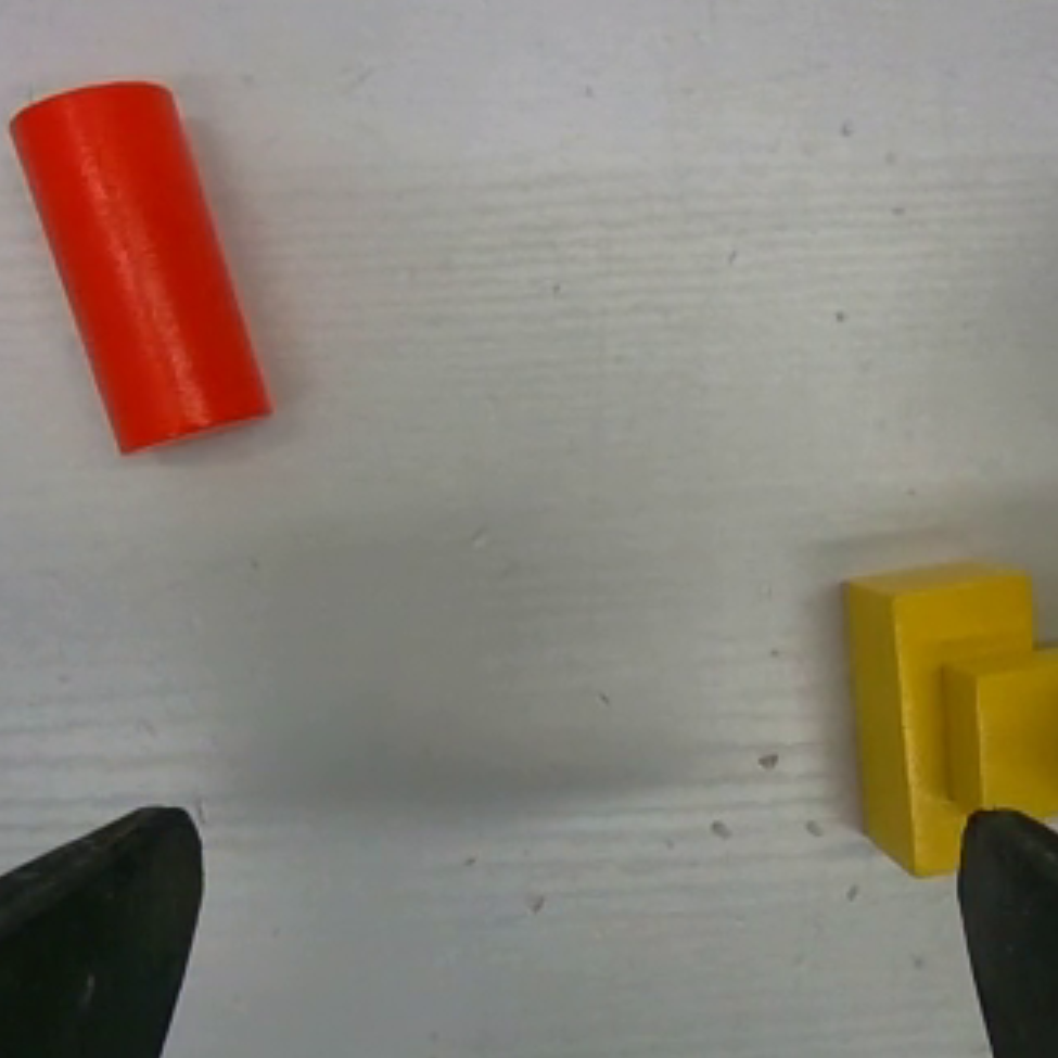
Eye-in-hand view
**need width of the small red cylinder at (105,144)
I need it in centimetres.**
Something like 2.3 cm.

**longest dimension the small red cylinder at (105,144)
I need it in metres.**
Somewhere around 0.050 m.

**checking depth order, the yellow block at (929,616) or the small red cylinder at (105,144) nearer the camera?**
The small red cylinder is closest.

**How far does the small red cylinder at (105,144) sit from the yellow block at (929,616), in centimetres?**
The distance is about 14.5 cm.

